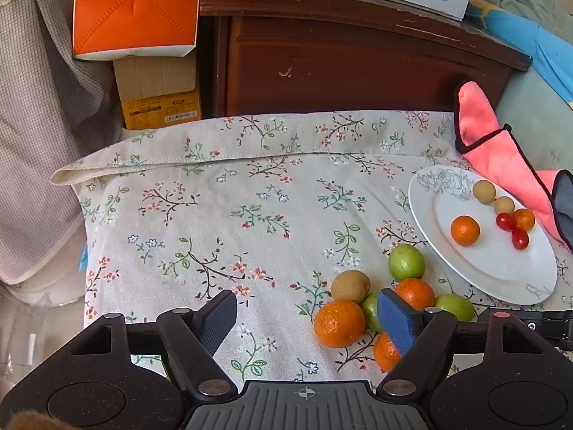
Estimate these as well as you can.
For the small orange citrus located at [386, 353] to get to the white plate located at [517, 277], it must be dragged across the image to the right.
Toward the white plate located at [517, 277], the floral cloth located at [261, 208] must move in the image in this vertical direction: down.
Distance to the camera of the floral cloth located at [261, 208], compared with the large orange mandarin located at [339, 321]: farther.
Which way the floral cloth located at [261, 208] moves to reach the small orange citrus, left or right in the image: right.
